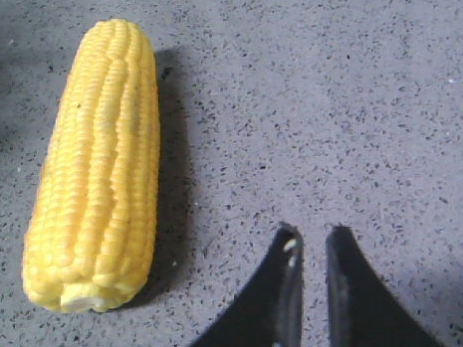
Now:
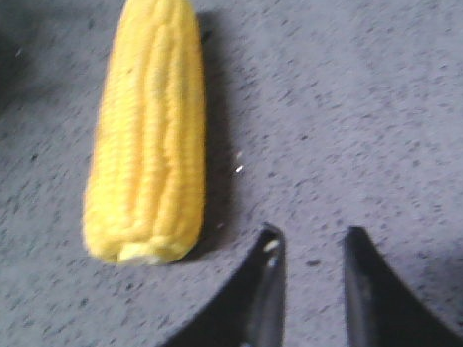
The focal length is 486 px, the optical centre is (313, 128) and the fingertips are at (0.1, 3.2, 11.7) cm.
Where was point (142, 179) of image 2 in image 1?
[85, 214]
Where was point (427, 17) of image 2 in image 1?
[385, 42]
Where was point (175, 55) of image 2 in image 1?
[127, 88]
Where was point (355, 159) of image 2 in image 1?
[315, 185]
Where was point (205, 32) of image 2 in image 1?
[165, 68]
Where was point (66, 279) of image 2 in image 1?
[9, 334]
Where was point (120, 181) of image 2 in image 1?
[61, 218]
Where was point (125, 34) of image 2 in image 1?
[77, 70]
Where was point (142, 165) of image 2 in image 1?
[86, 200]
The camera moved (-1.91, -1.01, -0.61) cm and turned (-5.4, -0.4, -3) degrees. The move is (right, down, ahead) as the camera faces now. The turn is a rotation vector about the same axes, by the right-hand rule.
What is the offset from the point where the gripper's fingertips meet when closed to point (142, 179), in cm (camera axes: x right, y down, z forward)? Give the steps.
In image 1: (85, 214)
Lens distortion: small
Without the rotation = (85, 214) rotated by (5.4, 0.4, 3) degrees = (89, 155)
Parallax in x = 89 - 142 = -53 px
Pixels from centre = 89 - 313 = -224 px
Depth = (focal length * move right - pixels from centre * move ahead) / parallax = (486 * (-1.91) - (-224) * (-0.61)) / (-53) = (-928.26 - 136.64) / (-53) = -1064.9 / (-53) = 20.1 cm
Right of the camera = (x - centre x) * depth / focal length = (142 - 313) * 20.1 / 486 = -7.1 cm
Down from the camera = (y - centre y) * depth / focal length = (179 - 128) * 20.1 / 486 = 2.1 cm
From the fingertips = (right, down, depth) - fingertips = (-7.1, 2.1, 20.1) - (0.1, 3.2, 11.7) = (-7.2, -1.1, 8.4) cm
Is that point where the fingertips would close? no
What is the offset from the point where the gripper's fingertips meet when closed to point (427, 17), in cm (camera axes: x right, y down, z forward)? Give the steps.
In image 1: (385, 42)
Lens distortion: small
Without the rotation = (385, 42) rotated by (5.4, 0.4, 3) degrees = (396, -2)
Parallax in x = 396 - 427 = -31 px
Pixels from centre = 396 - 313 = 83 px
Depth = (focal length * move right - pixels from centre * move ahead) / parallax = (486 * (-1.91) - 83 * (-0.61)) / (-31) = (-928.26 - (-50.63)) / (-31) = -877.63 / (-31) = 28.3 cm
Right of the camera = (x - centre x) * depth / focal length = (427 - 313) * 28.3 / 486 = 6.6 cm
Down from the camera = (y - centre y) * depth / focal length = (17 - 128) * 28.3 / 486 = -6.5 cm
From the fingertips = (right, down, depth) - fingertips = (6.6, -6.5, 28.3) - (0.1, 3.2, 11.7) = (6.5, -9.7, 16.6) cm
Is that point where the fingertips would close? no
